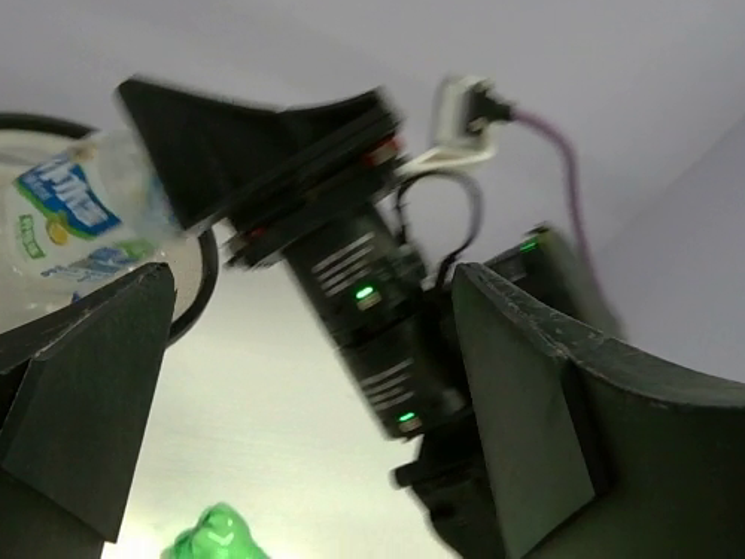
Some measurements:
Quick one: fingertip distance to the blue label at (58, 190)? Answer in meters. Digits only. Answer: 0.200
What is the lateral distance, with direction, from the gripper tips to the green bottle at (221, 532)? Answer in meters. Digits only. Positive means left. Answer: +0.080
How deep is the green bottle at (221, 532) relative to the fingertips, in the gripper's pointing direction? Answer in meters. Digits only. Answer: 0.005
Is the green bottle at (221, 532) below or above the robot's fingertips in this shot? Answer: below
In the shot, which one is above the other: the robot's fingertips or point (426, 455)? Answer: the robot's fingertips
